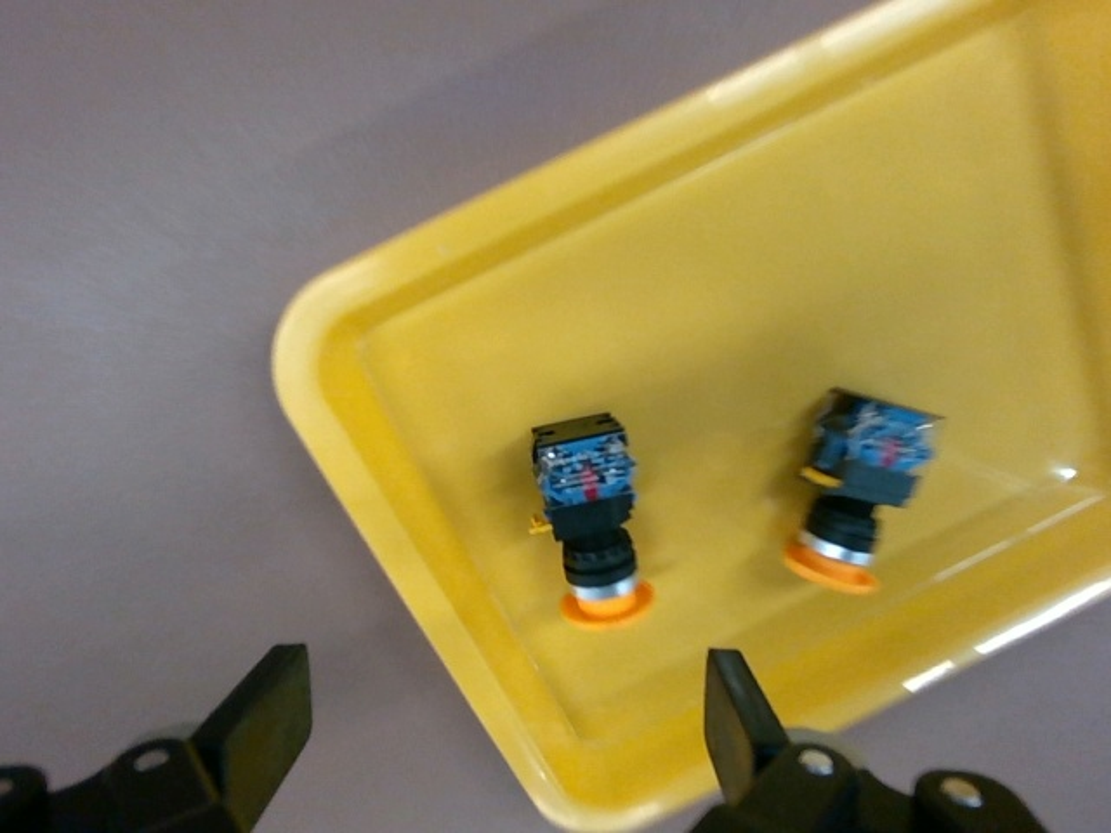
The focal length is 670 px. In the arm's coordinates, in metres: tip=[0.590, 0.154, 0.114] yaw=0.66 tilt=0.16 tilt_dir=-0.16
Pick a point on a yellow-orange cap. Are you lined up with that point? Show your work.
Yellow-orange cap: at (842, 577)
Where the gripper would land: (498, 500)
Offset right in the picture ≈ 0.137 m
Offset up in the picture ≈ -0.031 m
Picture right, in the arm's axes = (cos(yaw), sin(yaw)) = (cos(0.66), sin(0.66)) = (0.790, 0.613)
Picture up, in the arm's axes = (-sin(yaw), cos(yaw)) = (-0.613, 0.790)
Move = offset right × picture right + offset up × picture up = 0.137 × (0.790, 0.613) + (-0.031) × (-0.613, 0.790) = (0.127, 0.059) m
Goal = tip + move = (0.590, 0.154) + (0.127, 0.059) = (0.717, 0.213) m
Length of the move = √(0.127² + 0.059²) = 0.140 m
Lined up (within 0.02 m)? 0.140 ≥ 0.02, so no
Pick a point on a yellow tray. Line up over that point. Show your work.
Yellow tray: at (874, 212)
Where the gripper would land: (498, 500)
Offset right in the picture ≈ 0.152 m
Offset up in the picture ≈ 0.113 m
Picture right, in the arm's axes = (cos(yaw), sin(yaw)) = (cos(0.66), sin(0.66)) = (0.790, 0.613)
Picture up, in the arm's axes = (-sin(yaw), cos(yaw)) = (-0.613, 0.790)
Move = offset right × picture right + offset up × picture up = 0.152 × (0.790, 0.613) + 0.113 × (-0.613, 0.790) = (0.051, 0.182) m
Goal = tip + move = (0.590, 0.154) + (0.051, 0.182) = (0.641, 0.336) m
Length of the move = √(0.051² + 0.182²) = 0.189 m
Lined up already (within 0.02 m)? 0.189 ≥ 0.02, so no
